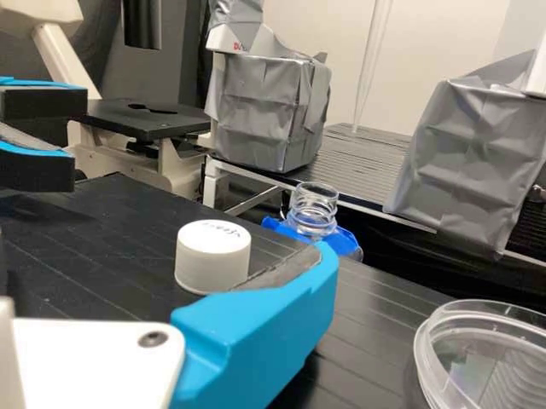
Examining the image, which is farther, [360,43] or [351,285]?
[360,43]

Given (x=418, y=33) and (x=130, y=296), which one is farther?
(x=418, y=33)

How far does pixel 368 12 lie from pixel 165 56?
67.6 cm

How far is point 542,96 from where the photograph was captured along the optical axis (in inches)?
9.57

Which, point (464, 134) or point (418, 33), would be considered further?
point (418, 33)

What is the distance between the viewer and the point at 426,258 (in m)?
0.503

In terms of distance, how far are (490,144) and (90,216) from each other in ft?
0.927

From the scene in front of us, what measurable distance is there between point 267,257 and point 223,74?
0.238 metres

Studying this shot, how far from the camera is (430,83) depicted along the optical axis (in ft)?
2.488

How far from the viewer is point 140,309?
17.2cm

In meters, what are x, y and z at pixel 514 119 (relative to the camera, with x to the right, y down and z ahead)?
(0.165, -0.059, 0.258)

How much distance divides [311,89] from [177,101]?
3.220 feet

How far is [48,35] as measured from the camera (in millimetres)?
542

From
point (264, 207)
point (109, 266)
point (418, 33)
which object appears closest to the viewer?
point (109, 266)

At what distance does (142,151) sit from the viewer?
1.661 feet

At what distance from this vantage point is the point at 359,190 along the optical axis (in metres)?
0.382

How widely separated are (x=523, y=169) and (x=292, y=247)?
171 millimetres

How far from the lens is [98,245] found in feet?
0.720

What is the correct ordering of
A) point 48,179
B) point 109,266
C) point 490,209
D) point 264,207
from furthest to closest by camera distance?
1. point 264,207
2. point 490,209
3. point 48,179
4. point 109,266

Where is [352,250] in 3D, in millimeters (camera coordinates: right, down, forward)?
(64, 36, 297)

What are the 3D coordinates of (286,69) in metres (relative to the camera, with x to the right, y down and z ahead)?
(0.013, -0.130, 0.356)

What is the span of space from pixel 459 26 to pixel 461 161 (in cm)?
56.6

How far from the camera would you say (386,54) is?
0.787 metres
